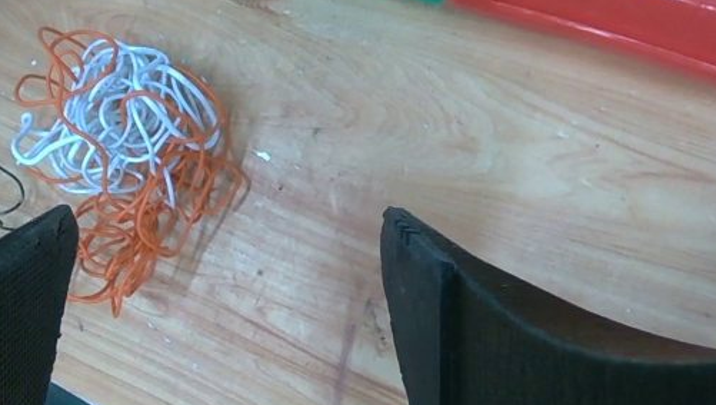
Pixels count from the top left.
what is distance between the table located at (540,160) and pixel (117,404)
(Unit: mm) Answer in a sentence.
Answer: My estimate is 212 mm.
how far away is the table located at (540,160) from the camera in this shot
(Unit: mm) Answer in a sentence.
Answer: I'd say 254 mm.
How far is pixel (110,136) from where the picture was taken, in mm? Tell me briefly.
Answer: 230 mm or so.
Estimate the real-world distance between pixel (655,37) and pixel (110,136). (Unit: mm) Answer in a sentence.
Answer: That's roughly 197 mm.
Pixel (269,92) — depth, in mm? Tell me briefly.
Answer: Roughly 270 mm from the viewpoint.
Give me the range from the camera to pixel (512,286). (Unit: mm) Tell me briefly.
Answer: Depth: 104 mm.
How much depth separates pixel (655,37) from pixel (117,404), in mm? Answer in a sentence.
Answer: It's 61 mm deeper.
How much distance lies between pixel (512,286) and pixel (708,142), point to point, in mm? Tell me briefly.
Answer: Estimated: 179 mm.
